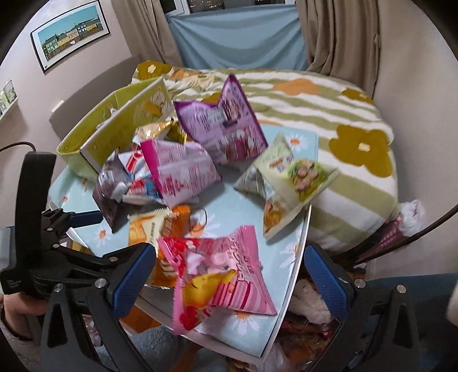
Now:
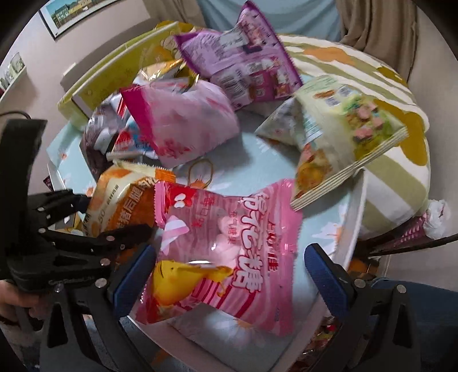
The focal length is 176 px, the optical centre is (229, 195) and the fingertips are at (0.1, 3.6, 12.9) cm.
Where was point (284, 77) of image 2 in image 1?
[253, 142]
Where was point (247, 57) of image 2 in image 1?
[226, 131]
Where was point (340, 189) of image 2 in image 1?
[296, 220]
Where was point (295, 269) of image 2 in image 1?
[263, 276]
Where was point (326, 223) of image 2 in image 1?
[288, 243]
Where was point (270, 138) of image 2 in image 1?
[244, 191]
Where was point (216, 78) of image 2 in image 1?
[203, 145]
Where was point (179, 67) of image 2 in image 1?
[170, 126]
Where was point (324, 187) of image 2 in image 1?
[282, 223]
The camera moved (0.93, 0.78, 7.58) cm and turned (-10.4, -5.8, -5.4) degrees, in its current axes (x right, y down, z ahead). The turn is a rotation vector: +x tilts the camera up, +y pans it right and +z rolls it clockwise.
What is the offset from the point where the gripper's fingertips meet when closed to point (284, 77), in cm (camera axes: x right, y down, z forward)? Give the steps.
Match in image 1: (253, 142)
Lens distortion: too large to triangulate
Depth ≈ 14.4 cm
Right of the camera ≈ 5.7 cm
Down from the camera ≈ -12.0 cm
Offset = (right, down, depth) - fingertips = (5.7, -12.0, 14.4) - (0.1, 3.6, 12.9) = (5.6, -15.6, 1.5) cm
Would closing now pinch that exact spot? no
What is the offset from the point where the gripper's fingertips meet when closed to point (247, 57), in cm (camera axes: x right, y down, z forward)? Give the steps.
Match in image 1: (226, 131)
Lens distortion: too large to triangulate
Depth ≈ 12.3 cm
Right of the camera ≈ 1.7 cm
Down from the camera ≈ -12.5 cm
Offset = (right, down, depth) - fingertips = (1.7, -12.5, 12.3) - (0.1, 3.6, 12.9) = (1.6, -16.1, -0.6) cm
Would closing now pinch that exact spot? no
